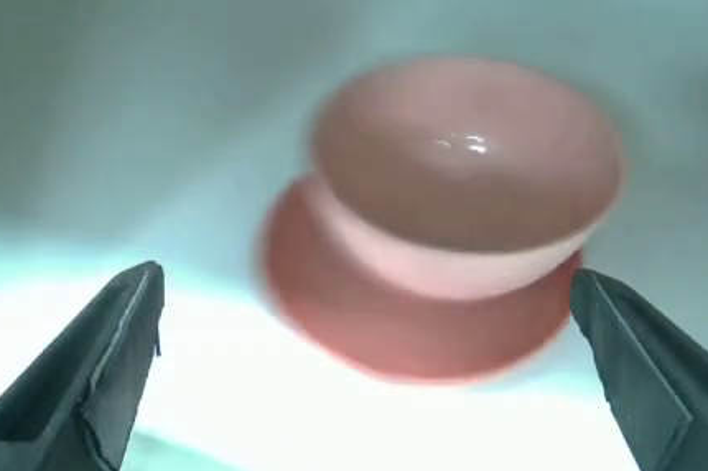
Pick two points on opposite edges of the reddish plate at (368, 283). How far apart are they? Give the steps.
Physical size ≈ 16.5 cm
Edge pixels: (261, 254), (553, 335)
Size in the image = sqrt((553 - 261)^2 + (335 - 254)^2) = 303 px
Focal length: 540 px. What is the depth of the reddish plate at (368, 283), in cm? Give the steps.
Depth = focal length * physical size / size in the image = 540 * 16.5 / 303 = 29.4 cm
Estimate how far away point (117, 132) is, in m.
0.419
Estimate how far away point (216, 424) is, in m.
0.262
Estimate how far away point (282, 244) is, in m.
0.319
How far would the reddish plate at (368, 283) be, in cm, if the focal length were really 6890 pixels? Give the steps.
Depth = focal length * physical size / size in the image = 6890 * 16.5 / 303 = 375.2 cm
